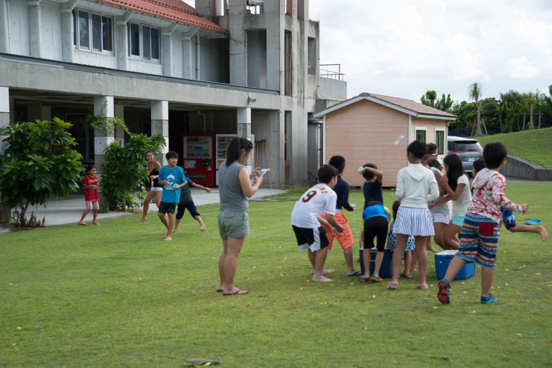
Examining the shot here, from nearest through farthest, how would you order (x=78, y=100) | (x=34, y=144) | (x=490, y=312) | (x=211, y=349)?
(x=211, y=349), (x=490, y=312), (x=34, y=144), (x=78, y=100)

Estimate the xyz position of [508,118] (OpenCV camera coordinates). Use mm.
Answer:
(21607, -6064, 54406)

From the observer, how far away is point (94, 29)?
2123 centimetres

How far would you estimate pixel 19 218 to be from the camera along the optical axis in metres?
13.6

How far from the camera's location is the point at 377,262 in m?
7.30

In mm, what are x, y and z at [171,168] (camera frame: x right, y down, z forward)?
(-1990, -303, 11164)

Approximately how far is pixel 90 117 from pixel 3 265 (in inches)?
329

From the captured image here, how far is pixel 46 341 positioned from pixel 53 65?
11.4 m

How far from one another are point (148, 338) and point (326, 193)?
2788 mm

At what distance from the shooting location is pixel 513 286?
693 cm

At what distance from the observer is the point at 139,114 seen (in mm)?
28234

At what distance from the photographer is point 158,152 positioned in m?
16.8

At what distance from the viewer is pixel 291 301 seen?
20.9 ft

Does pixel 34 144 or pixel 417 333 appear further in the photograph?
pixel 34 144

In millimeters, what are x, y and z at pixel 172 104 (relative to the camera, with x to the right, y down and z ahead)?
(-3963, -3031, 22359)

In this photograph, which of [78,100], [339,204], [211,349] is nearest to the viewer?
[211,349]

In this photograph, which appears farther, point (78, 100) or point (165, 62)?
point (165, 62)

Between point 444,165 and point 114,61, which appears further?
point 114,61

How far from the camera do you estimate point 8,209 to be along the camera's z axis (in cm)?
1376

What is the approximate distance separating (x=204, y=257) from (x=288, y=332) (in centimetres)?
429

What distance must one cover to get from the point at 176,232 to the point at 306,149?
669 inches

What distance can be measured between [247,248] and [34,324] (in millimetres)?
4859

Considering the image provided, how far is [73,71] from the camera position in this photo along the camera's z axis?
15.5 meters
